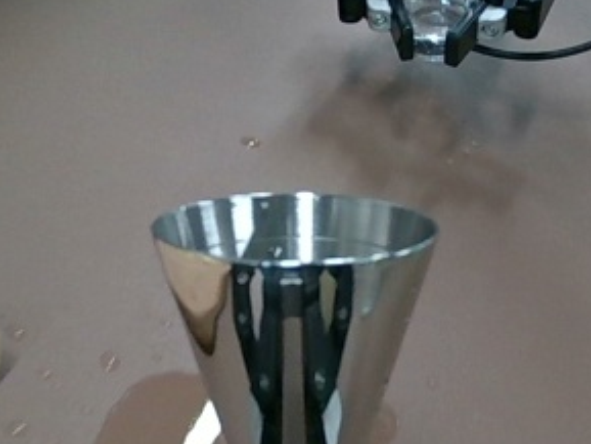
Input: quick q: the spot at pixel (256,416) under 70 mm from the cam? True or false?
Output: false
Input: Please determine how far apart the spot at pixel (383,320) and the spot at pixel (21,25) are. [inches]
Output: Straight line: 17.5 in.
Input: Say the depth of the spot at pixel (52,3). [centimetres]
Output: It's roughly 52.8 cm from the lens.
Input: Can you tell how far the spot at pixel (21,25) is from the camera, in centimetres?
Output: That's 49.7 cm.
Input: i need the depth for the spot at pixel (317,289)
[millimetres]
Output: 107 mm or so.
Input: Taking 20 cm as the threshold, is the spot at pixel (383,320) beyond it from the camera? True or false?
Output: false
